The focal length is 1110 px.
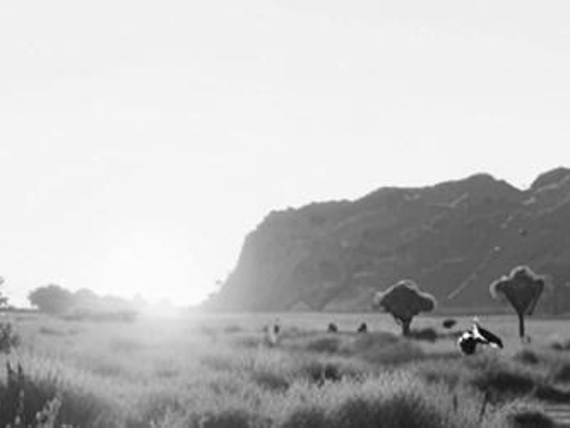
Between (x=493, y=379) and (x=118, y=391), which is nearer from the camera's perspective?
(x=118, y=391)

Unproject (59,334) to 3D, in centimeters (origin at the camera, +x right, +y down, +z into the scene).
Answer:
(-1214, 654, 6202)

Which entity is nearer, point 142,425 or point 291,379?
point 142,425

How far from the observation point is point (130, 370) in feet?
85.7

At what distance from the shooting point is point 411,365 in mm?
30055

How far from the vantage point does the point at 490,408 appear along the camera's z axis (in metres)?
16.3

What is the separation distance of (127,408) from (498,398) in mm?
12741

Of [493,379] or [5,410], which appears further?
[493,379]

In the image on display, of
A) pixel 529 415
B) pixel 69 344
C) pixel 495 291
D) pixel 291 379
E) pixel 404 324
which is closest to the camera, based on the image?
pixel 529 415

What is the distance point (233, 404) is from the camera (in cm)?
1370

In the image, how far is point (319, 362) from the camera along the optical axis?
29813mm

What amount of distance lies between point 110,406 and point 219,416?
1.81 m

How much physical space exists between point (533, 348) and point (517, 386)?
47.9 feet

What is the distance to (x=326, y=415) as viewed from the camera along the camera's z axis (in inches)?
507

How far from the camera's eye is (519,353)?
36.8 metres

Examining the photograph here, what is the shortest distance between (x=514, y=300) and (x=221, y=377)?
52346 mm

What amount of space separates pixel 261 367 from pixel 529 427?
28.8 ft

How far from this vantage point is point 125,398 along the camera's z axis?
50.0 ft

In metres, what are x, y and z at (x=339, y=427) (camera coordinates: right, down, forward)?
(0.64, 2.44, 12.78)

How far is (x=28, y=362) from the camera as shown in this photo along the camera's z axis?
17205 mm

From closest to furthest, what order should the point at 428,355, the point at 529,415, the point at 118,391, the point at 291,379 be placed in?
1. the point at 118,391
2. the point at 529,415
3. the point at 291,379
4. the point at 428,355

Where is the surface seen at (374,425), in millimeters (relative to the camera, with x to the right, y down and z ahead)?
(1043, 2460, 12930)

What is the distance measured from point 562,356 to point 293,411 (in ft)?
82.7
